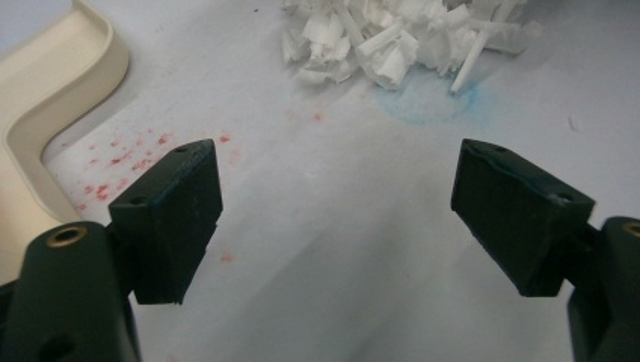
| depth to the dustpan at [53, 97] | 15.8 centimetres |
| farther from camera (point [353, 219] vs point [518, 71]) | point [518, 71] |
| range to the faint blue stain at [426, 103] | 15.0 centimetres |
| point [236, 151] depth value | 15.2 centimetres |
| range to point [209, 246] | 13.1 centimetres |
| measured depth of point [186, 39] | 19.7 centimetres |
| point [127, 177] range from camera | 15.3 centimetres |
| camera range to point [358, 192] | 13.3 centimetres |
